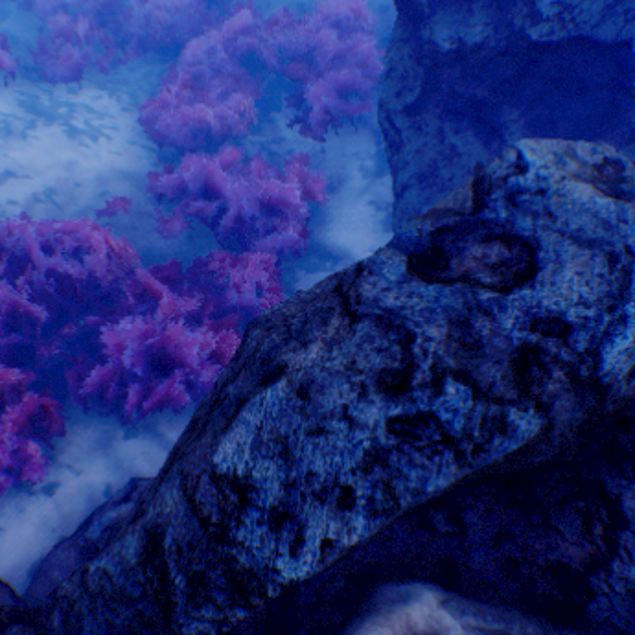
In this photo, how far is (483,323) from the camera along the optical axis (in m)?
2.26

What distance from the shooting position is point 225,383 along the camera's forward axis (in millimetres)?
2812

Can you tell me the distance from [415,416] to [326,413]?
0.31m

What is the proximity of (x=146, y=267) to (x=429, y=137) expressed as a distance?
3.40 metres

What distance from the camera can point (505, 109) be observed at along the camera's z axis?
5506 mm

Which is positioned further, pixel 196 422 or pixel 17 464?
pixel 17 464

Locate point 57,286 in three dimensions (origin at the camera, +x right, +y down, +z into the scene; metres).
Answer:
(-2.83, -0.34, 6.18)

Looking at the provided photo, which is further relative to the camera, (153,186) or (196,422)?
(153,186)

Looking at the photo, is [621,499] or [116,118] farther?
[116,118]

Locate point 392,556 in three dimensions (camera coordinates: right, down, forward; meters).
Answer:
(0.35, 1.14, 2.85)

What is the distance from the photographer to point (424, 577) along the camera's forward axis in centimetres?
284

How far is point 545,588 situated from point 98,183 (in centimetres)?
655

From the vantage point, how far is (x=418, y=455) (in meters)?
2.04

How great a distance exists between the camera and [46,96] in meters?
8.36

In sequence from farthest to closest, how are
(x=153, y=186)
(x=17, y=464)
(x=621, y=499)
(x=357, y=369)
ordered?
1. (x=153, y=186)
2. (x=17, y=464)
3. (x=621, y=499)
4. (x=357, y=369)

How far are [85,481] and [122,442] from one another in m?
0.47

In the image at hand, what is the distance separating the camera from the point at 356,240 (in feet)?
24.4

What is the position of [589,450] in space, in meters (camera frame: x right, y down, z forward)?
(1.12, 0.55, 2.55)

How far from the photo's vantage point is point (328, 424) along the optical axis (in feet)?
6.88

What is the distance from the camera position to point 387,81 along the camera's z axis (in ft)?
20.0

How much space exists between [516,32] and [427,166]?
1429 mm

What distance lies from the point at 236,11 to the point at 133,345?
20.3 feet

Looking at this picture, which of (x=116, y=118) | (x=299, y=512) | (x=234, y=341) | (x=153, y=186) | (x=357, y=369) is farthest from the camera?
(x=116, y=118)
